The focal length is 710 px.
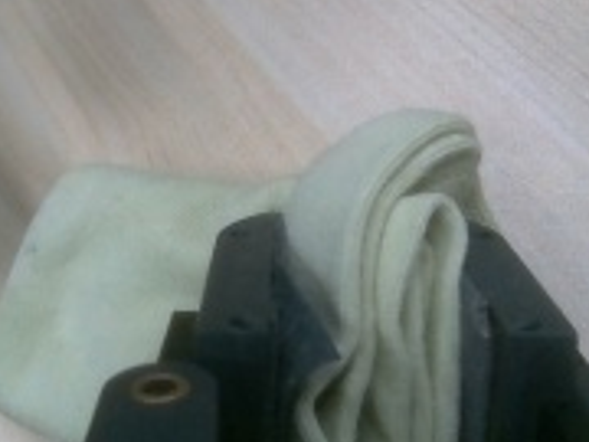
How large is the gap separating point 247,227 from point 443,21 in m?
0.068

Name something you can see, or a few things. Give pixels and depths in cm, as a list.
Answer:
- sock [119, 276]: 11.0 cm

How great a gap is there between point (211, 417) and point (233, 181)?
7.7 cm

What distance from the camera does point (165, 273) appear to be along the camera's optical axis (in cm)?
10.5

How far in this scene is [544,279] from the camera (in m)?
0.115

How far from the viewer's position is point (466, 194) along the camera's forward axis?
11.5 cm

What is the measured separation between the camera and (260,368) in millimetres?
71

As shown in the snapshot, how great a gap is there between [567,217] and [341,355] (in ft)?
0.190

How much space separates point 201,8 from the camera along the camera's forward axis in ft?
0.518

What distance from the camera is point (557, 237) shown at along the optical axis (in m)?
0.117

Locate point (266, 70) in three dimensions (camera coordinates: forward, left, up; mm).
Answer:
(146, 6, 31)

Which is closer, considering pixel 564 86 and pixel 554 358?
pixel 554 358

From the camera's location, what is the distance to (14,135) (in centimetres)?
15.9

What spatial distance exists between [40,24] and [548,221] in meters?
0.124

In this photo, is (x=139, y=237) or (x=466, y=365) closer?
(x=466, y=365)

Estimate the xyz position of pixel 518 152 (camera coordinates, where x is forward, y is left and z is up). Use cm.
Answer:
(12.4, -3.9, 1.2)

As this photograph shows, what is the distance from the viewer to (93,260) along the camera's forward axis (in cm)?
11.5

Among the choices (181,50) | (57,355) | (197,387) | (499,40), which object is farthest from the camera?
(181,50)
